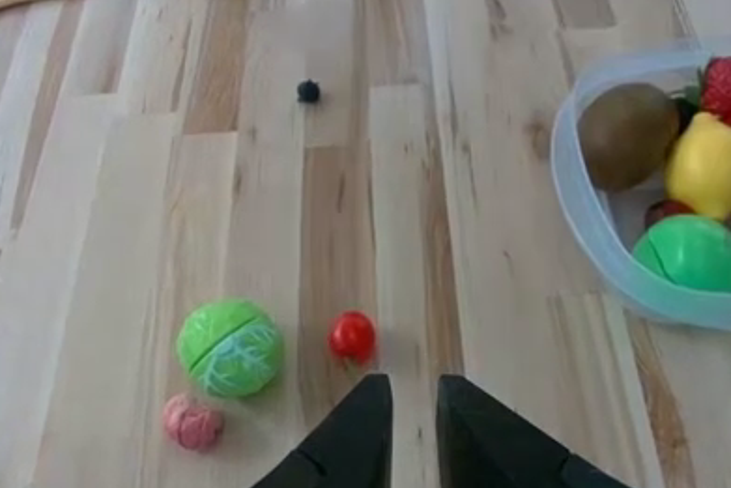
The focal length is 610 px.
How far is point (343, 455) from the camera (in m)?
0.073
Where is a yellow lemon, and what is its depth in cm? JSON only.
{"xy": [711, 161], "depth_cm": 30.5}
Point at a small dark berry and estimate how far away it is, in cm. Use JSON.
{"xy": [311, 90], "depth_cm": 39.4}
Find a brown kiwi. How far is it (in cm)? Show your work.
Location: (627, 131)
Endpoints: (585, 156), (676, 111)
Size in the image = sqrt((676 - 585)^2 + (156 - 111)^2) = 102 px
Physical size: about 5.3 cm
Depth = focal length * physical size / size in the image = 610 * 5.3 / 102 = 31.7 cm
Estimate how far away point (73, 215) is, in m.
0.367
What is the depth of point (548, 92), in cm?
38.6
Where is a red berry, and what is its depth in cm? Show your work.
Location: (350, 335)
Endpoints: (349, 362), (356, 310)
Size in the image = sqrt((356 - 349)^2 + (362 - 310)^2) = 52 px
Physical size: about 2.6 cm
Depth = focal length * physical size / size in the image = 610 * 2.6 / 52 = 30.5 cm
